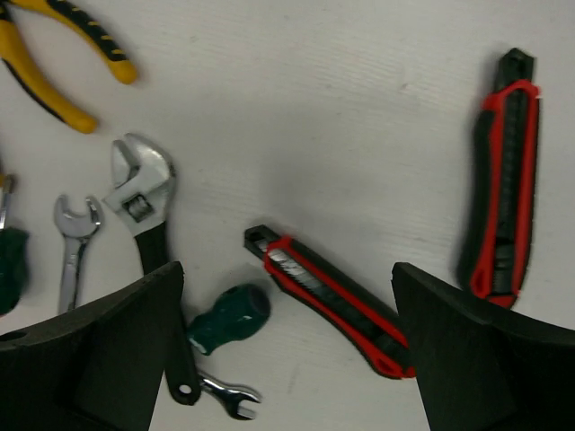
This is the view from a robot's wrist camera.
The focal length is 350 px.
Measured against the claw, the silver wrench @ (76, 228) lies left.
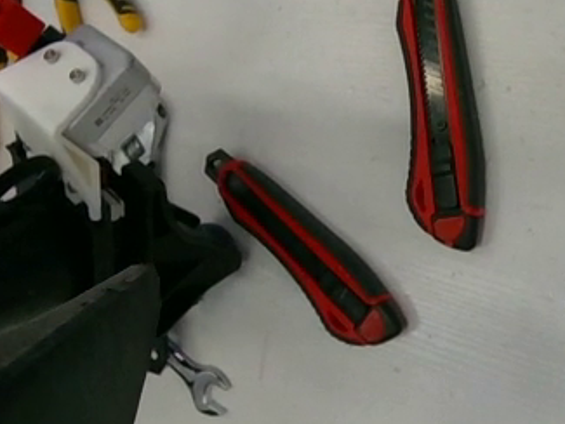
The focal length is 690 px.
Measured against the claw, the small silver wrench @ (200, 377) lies left.
